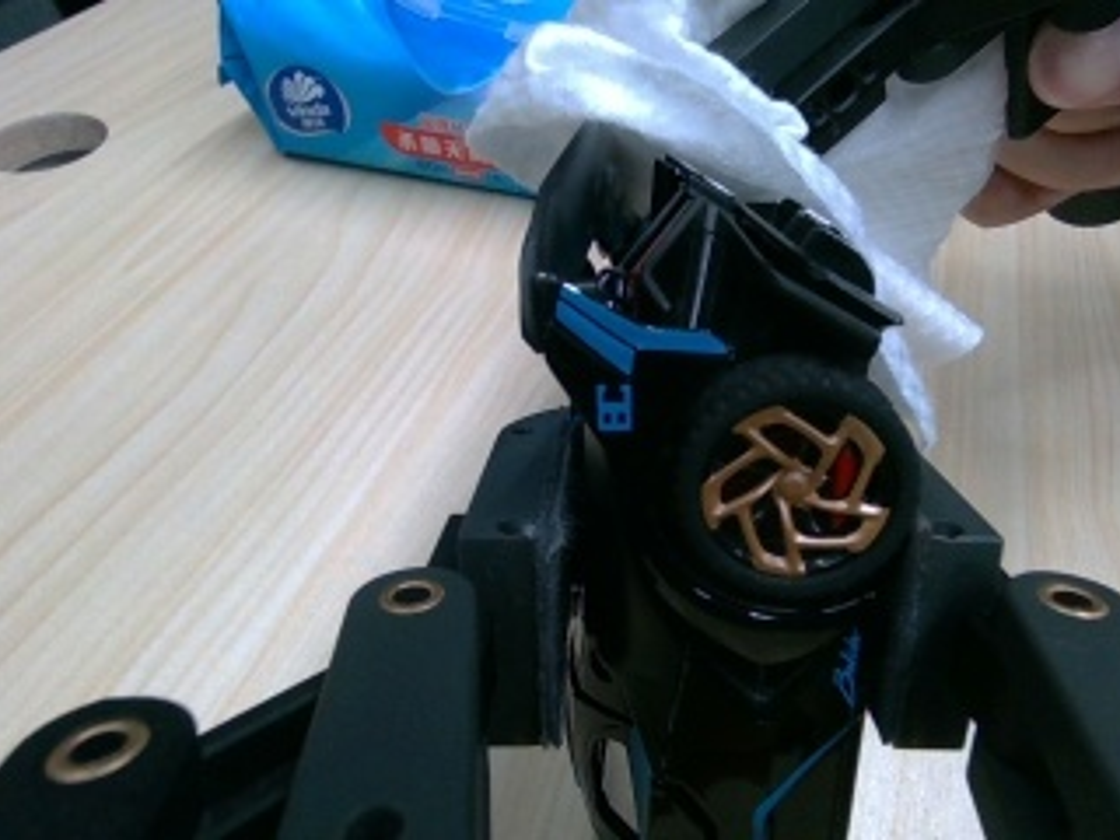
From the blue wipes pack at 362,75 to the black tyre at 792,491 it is two hundred seventy-five millimetres.
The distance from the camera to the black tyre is seventy-five millimetres.
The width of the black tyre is twenty-five millimetres.
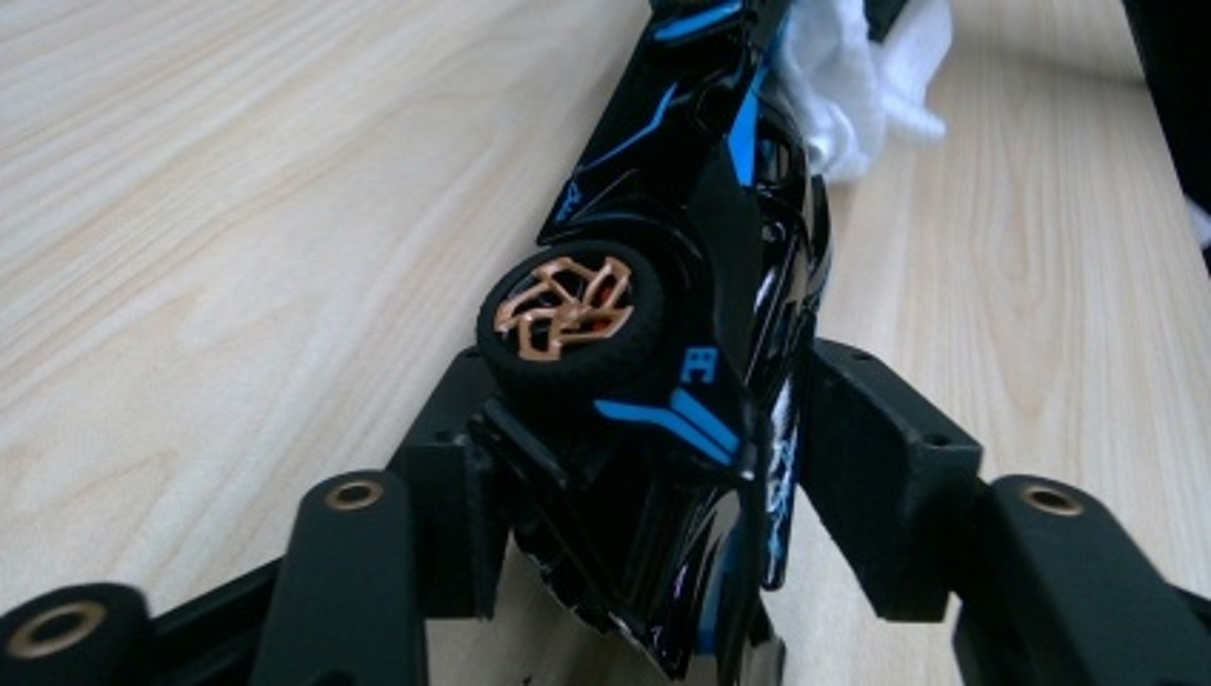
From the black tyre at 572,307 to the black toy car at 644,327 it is ten millimetres.
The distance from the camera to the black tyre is eighty-one millimetres.
